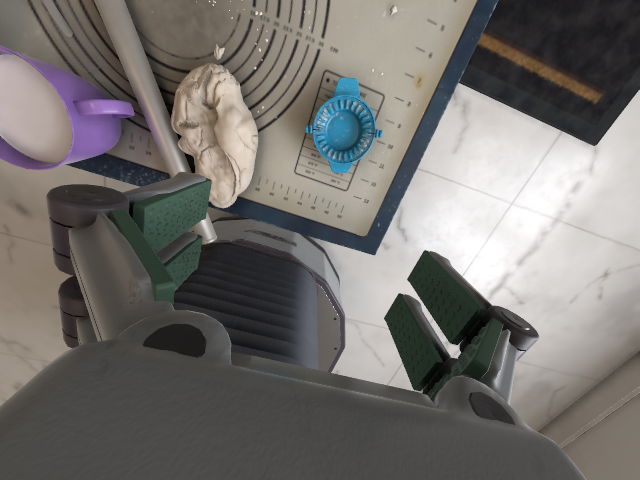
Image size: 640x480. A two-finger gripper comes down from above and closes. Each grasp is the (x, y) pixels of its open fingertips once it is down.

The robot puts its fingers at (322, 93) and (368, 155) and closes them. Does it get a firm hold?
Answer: Yes

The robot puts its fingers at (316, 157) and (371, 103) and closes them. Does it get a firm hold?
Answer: Yes

